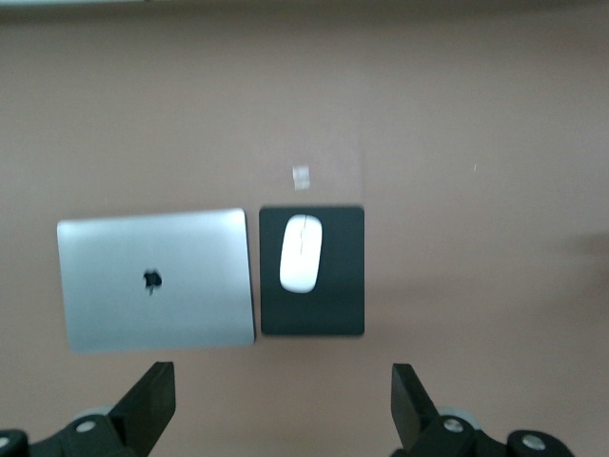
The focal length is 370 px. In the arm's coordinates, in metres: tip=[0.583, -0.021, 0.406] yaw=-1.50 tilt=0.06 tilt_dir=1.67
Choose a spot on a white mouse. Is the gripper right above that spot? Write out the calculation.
White mouse: at (301, 249)
Spot straight below the gripper: (316, 248)
Error right in the picture ≈ -0.024 m
Error up in the picture ≈ -0.001 m
Picture right, in the arm's axes = (cos(yaw), sin(yaw)) = (cos(-1.50), sin(-1.50)) = (0.071, -0.997)
Picture up, in the arm's axes = (-sin(yaw), cos(yaw)) = (0.997, 0.071)
Move = error right * picture right + error up * picture up = -0.024 * (0.071, -0.997) + (-0.001) * (0.997, 0.071) = (-0.003, 0.024) m
Target = tip + move = (0.583, -0.021) + (-0.003, 0.024) = (0.580, 0.003) m
Distance to move = sqrt((-0.003)^2 + 0.024^2) = 0.024 m
Lined up (within 0.02 m)? 0.024 >= 0.02, so no
